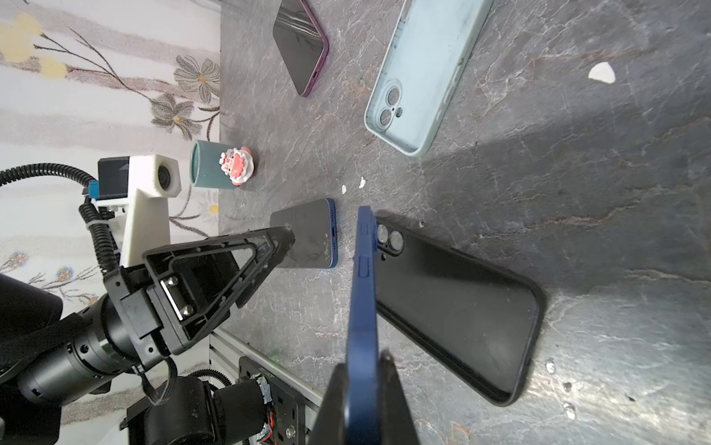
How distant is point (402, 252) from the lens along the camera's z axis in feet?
0.823

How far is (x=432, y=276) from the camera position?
225 mm

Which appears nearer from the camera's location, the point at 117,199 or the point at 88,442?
the point at 117,199

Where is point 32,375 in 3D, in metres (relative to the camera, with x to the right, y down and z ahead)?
(-0.231, 0.102, 0.231)

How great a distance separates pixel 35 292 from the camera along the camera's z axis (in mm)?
222

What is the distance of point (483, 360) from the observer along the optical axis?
0.195 m

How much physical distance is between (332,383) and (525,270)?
0.141 m

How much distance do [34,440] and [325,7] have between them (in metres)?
0.440

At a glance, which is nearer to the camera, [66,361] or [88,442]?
[66,361]

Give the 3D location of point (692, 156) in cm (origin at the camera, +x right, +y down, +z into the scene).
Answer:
(14.3, -2.6, 12.4)

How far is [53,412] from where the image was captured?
245 mm

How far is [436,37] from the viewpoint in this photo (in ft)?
0.735

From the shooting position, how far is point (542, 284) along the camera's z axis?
0.170 m

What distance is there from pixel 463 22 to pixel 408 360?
0.786 feet

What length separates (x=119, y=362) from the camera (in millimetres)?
235

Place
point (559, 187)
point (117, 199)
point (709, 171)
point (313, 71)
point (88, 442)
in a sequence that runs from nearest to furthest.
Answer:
1. point (709, 171)
2. point (559, 187)
3. point (117, 199)
4. point (313, 71)
5. point (88, 442)

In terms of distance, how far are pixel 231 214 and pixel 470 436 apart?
0.531 meters
